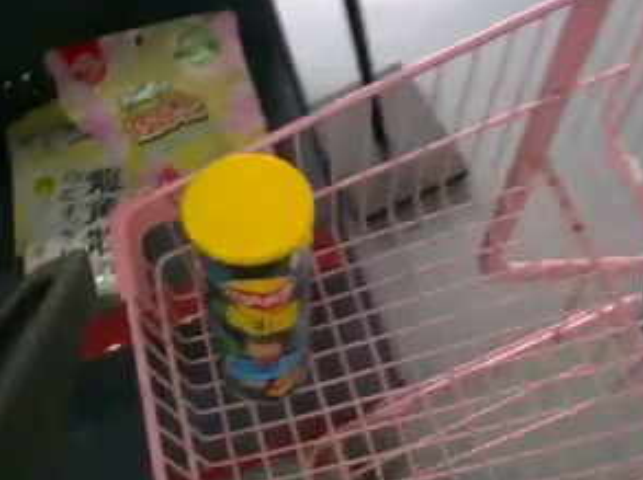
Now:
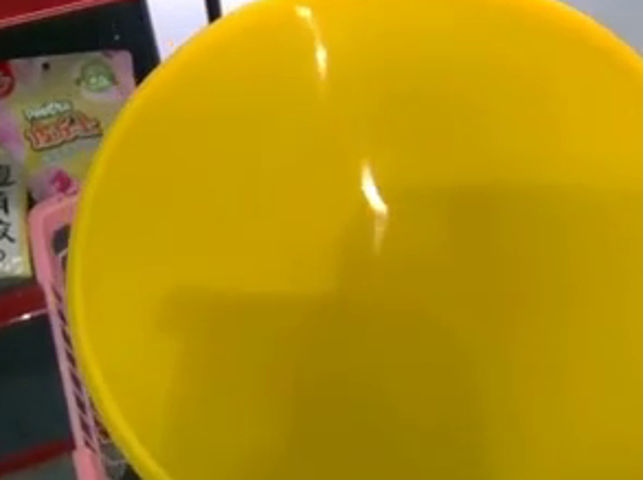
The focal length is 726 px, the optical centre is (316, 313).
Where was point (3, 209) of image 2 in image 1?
[112, 216]
